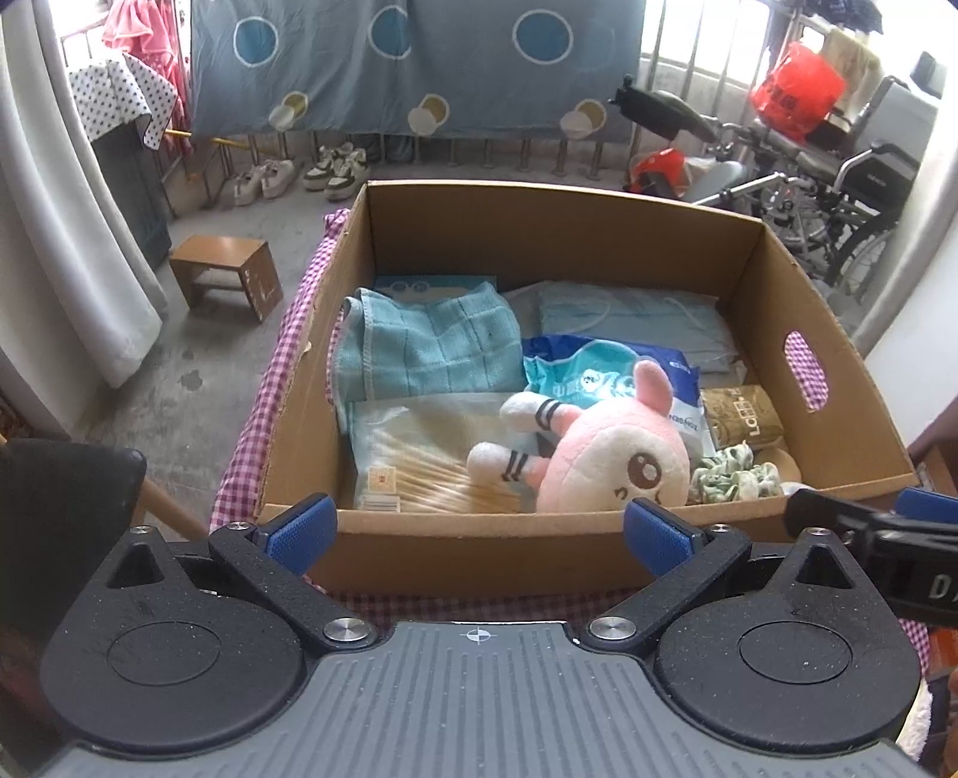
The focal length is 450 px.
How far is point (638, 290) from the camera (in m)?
0.396
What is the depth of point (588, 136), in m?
1.474
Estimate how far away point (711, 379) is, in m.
0.354
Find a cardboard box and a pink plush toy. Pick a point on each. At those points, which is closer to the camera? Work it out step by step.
Cardboard box: at (517, 233), depth ≈ 36.3 cm
Pink plush toy: at (620, 449), depth ≈ 22.5 cm
Comparison: 22.5 < 36.3
Closer to the camera: pink plush toy
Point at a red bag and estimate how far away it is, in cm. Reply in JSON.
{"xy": [803, 87], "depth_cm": 81.3}
